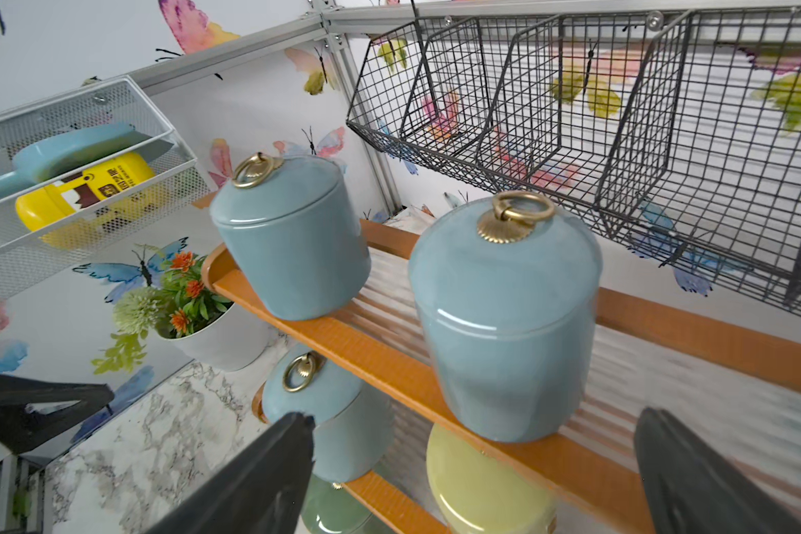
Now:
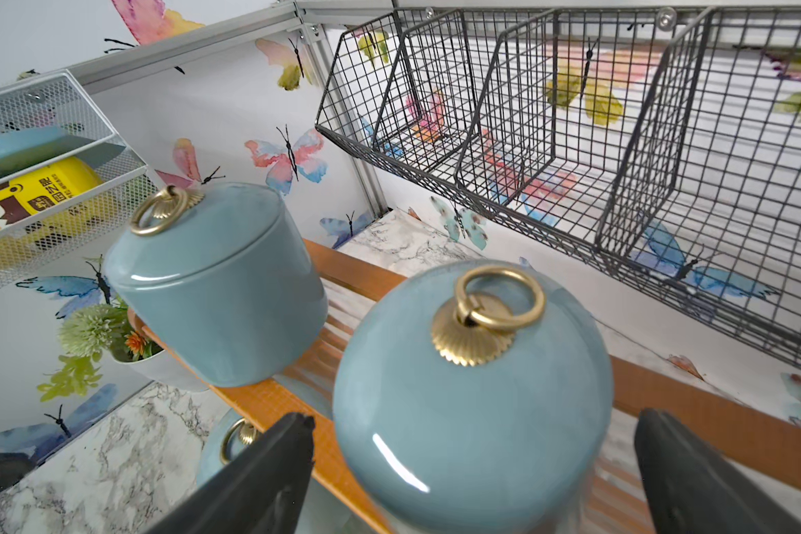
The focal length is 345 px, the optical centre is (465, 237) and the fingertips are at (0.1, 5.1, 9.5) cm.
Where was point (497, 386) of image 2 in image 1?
[523, 256]
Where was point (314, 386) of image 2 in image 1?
[360, 326]
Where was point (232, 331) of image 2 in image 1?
[301, 271]
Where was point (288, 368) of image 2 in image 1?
[340, 311]
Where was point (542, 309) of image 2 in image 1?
[553, 211]
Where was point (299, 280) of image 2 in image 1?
[350, 239]
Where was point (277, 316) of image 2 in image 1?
[335, 263]
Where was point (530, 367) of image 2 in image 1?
[545, 246]
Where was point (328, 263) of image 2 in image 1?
[367, 233]
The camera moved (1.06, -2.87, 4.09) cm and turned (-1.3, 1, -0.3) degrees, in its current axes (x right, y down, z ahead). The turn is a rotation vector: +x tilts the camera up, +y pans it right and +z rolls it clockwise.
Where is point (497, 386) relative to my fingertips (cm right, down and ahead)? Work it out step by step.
In image 1: (523, 256)
Lens distortion: small
With the camera's turn undone = (523, 256) rotated by (1.3, -1, 0.3) degrees = (517, 248)
Parallax in y = 248 - 386 = -138 px
Pixels from centre = 248 - 237 = 11 px
Depth = (focal length * move down - pixels from centre * move ahead) / parallax = (345 * (-2.87) - 11 * 4.09) / (-138) = (-990.15 - 44.99) / (-138) = -1035.14 / (-138) = 7.5 cm
Right of the camera ≈ 0.7 cm
Down from the camera ≈ 3.0 cm
From the fingertips = (right, down, depth) - fingertips = (0.7, 3.0, 7.5) - (0.1, 5.1, 9.5) = (0.6, -2.1, -2.0) cm
If I closed now, would that point be between the fingertips? no
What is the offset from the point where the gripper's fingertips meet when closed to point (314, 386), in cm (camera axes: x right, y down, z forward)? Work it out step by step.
In image 1: (360, 326)
Lens distortion: small
With the camera's turn undone = (360, 326) rotated by (1.3, -1, 0.3) degrees = (354, 318)
Parallax in y = 318 - 386 = -68 px
Pixels from centre = 318 - 237 = 81 px
Depth = (focal length * move down - pixels from centre * move ahead) / parallax = (345 * (-2.87) - 81 * 4.09) / (-68) = (-990.15 - 331.29) / (-68) = -1321.44 / (-68) = 19.4 cm
Right of the camera ≈ -8.5 cm
Down from the camera ≈ 7.9 cm
From the fingertips = (right, down, depth) - fingertips = (-8.5, 7.9, 19.4) - (0.1, 5.1, 9.5) = (-8.6, 2.8, 9.9) cm
If I closed now, would that point be between the fingertips? no
